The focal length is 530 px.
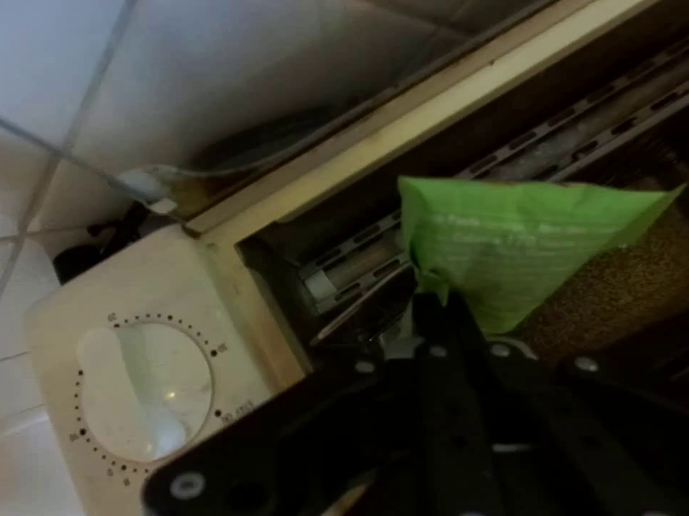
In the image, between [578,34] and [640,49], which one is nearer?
[578,34]

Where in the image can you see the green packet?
(508, 244)

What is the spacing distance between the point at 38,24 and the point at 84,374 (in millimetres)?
100

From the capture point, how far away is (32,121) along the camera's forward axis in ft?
0.418

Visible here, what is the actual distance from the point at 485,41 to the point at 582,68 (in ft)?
0.332

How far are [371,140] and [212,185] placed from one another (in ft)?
0.158

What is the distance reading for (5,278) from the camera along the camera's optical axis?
186 mm

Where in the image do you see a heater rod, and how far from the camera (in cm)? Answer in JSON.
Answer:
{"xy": [535, 160], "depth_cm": 25.0}

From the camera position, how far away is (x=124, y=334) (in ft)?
0.539

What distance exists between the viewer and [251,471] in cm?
8.9

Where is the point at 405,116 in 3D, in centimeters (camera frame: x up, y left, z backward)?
(4.1, -1.8, -15.4)

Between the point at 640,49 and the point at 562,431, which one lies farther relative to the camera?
the point at 640,49

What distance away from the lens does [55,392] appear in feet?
0.543

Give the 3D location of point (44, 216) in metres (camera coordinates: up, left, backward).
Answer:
(0.013, 0.094, -0.165)

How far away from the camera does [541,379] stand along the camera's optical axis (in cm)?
10.9

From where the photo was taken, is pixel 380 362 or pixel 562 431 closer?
pixel 562 431

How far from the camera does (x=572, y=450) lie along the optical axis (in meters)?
0.086

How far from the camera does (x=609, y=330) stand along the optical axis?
0.368 meters

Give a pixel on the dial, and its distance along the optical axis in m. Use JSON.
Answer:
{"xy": [145, 390], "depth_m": 0.158}

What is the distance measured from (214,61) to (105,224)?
0.079m
